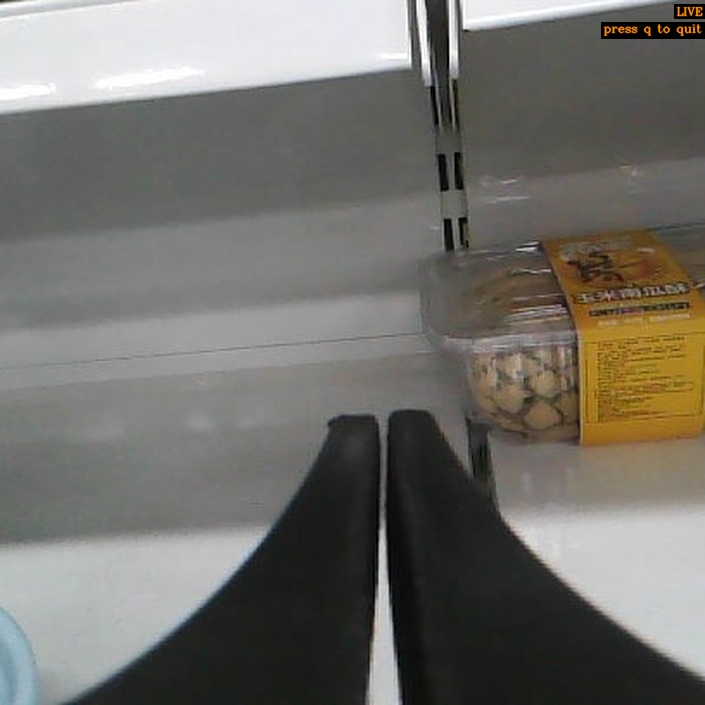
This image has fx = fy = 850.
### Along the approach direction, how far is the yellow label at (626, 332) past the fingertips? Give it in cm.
Moving straight along its axis, the tool tip reaches the level of the yellow label at (626, 332) after 32 centimeters.

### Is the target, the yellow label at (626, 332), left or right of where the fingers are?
Horizontally, the yellow label at (626, 332) is offset from the gripper to the right.

